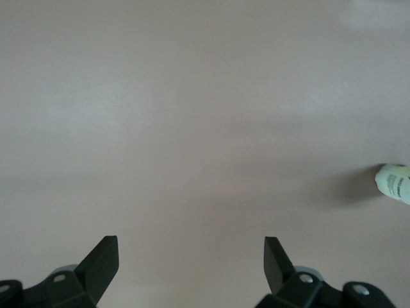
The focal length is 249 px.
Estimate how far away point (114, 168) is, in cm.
52.2
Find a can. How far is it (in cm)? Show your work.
Position in the image: (394, 182)
Opposite edges: (392, 164), (392, 198)
Apparent span = 198 - 164 = 34 px
Physical span ≈ 7.0 cm
Distance = focal length * physical span / apparent span = 249 * 7.0 / 34 = 51.3 cm
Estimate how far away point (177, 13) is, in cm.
47.8
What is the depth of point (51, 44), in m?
0.48
